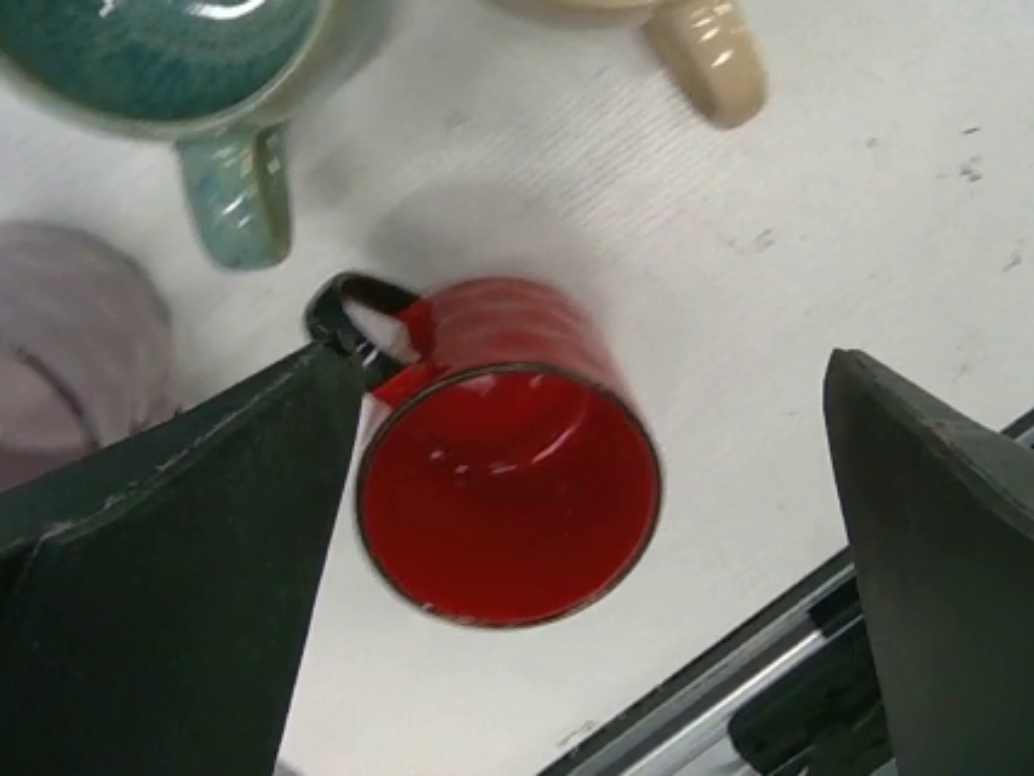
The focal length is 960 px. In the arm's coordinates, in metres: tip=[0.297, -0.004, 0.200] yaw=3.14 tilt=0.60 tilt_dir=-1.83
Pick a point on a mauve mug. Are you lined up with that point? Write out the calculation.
Mauve mug: pixel (10, 350)
Going straight down, the gripper lands at: (518, 145)
Offset right in the picture ~ -0.133 m
Offset up in the picture ~ -0.031 m
Picture right, in the arm's axes = (cos(yaw), sin(yaw)) = (cos(3.14), sin(3.14)) = (-1.000, 0.002)
Picture up, in the arm's axes = (-sin(yaw), cos(yaw)) = (-0.002, -1.000)
Move = offset right * picture right + offset up * picture up = -0.133 * (-1.000, 0.002) + (-0.031) * (-0.002, -1.000) = (0.133, 0.031) m
Goal = tip + move = (0.297, -0.004) + (0.133, 0.031) = (0.430, 0.027) m
Distance to move = sqrt(0.133**2 + 0.031**2) = 0.137 m
Lined up (within 0.02 m)? 0.137 >= 0.02, so no
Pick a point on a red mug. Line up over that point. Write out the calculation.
Red mug: pixel (508, 495)
Going straight down, the gripper lands at: (518, 145)
Offset right in the picture ~ -0.009 m
Offset up in the picture ~ -0.124 m
Picture right, in the arm's axes = (cos(yaw), sin(yaw)) = (cos(3.14), sin(3.14)) = (-1.000, 0.002)
Picture up, in the arm's axes = (-sin(yaw), cos(yaw)) = (-0.002, -1.000)
Move = offset right * picture right + offset up * picture up = -0.009 * (-1.000, 0.002) + (-0.124) * (-0.002, -1.000) = (0.009, 0.124) m
Goal = tip + move = (0.297, -0.004) + (0.009, 0.124) = (0.306, 0.120) m
Distance to move = sqrt(0.009**2 + 0.124**2) = 0.124 m
Lined up already (within 0.02 m)? 0.124 >= 0.02, so no
